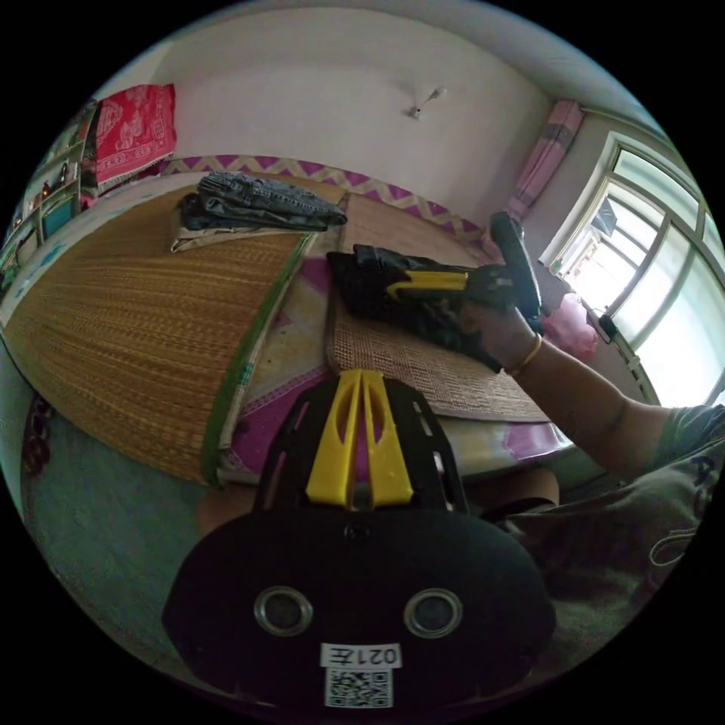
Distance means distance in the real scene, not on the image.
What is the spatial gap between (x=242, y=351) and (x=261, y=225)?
434mm

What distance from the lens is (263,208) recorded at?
0.426 meters

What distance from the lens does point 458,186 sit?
161.9cm

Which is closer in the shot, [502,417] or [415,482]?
[415,482]

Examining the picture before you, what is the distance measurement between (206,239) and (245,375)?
0.419m

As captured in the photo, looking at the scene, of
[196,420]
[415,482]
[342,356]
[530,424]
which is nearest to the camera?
[415,482]

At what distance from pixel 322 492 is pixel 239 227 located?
0.640 meters

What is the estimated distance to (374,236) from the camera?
78.5 cm

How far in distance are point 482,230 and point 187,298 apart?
2.828m

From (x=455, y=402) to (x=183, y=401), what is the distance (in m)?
0.406

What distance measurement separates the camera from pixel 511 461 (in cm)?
34.1

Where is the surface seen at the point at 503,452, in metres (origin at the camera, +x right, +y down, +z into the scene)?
(0.263, 0.158, 0.341)

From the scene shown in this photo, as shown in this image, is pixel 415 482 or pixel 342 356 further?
pixel 342 356

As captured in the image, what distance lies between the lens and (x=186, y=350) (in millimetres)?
229

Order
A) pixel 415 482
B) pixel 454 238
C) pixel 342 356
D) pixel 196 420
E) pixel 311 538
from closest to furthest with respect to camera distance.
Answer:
pixel 311 538 → pixel 415 482 → pixel 196 420 → pixel 342 356 → pixel 454 238

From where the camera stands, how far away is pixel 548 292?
4.518 ft

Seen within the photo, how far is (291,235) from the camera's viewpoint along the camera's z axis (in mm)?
521

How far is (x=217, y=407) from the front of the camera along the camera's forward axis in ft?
0.679

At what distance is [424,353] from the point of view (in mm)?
417

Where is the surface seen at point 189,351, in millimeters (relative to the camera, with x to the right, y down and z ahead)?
(-238, -24, 229)

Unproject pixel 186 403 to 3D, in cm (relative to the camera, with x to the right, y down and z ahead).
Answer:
(-20.7, 3.9, 19.3)

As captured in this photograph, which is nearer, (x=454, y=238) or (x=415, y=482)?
(x=415, y=482)

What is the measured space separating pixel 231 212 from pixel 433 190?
2212 mm
